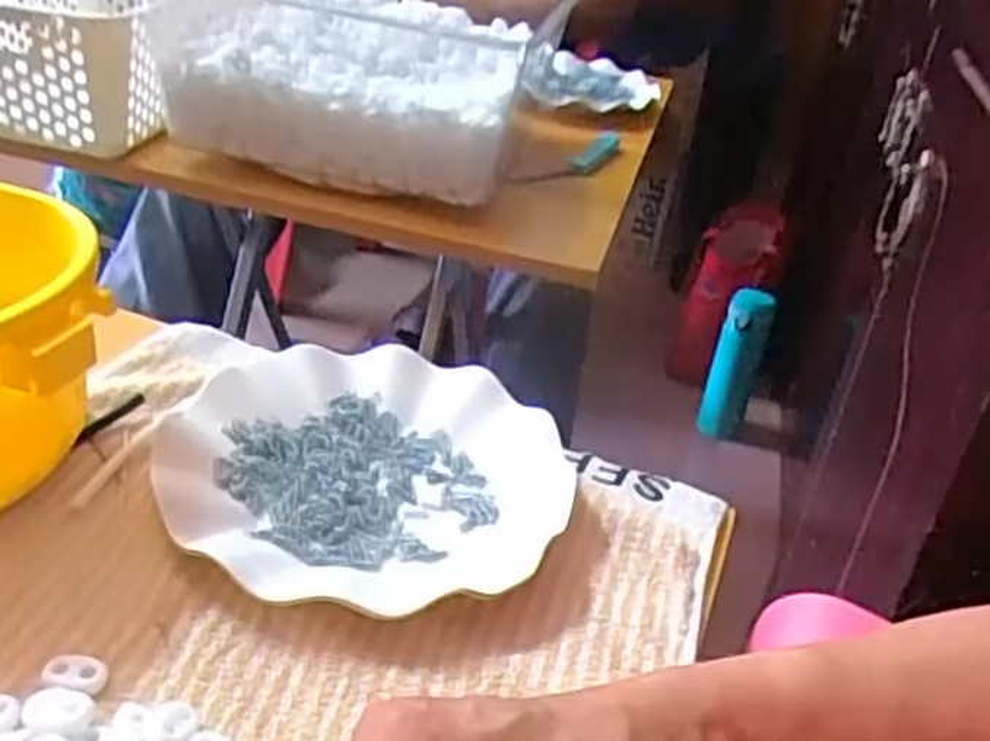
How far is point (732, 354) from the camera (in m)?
1.448
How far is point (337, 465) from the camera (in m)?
0.457
